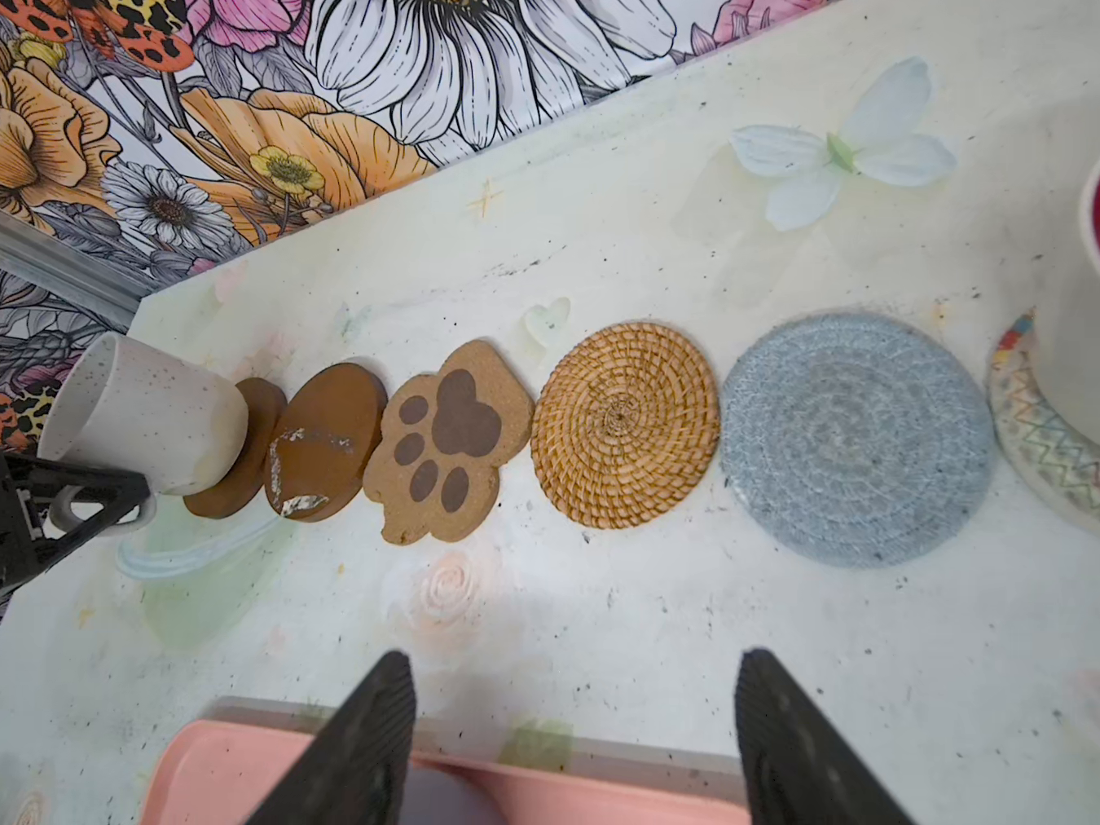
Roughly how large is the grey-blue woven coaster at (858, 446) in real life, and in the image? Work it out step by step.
Physical size: about 10.4 cm
Edge pixels: (857, 314), (857, 566)
Size in the image = 566 - 314 = 252 px
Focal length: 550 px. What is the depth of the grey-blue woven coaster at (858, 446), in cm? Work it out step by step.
Depth = focal length * physical size / size in the image = 550 * 10.4 / 252 = 22.7 cm
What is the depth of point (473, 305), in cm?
38.6
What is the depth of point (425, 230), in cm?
45.1
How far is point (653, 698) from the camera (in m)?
0.23
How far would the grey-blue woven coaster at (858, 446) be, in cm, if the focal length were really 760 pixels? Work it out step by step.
Depth = focal length * physical size / size in the image = 760 * 10.4 / 252 = 31.4 cm
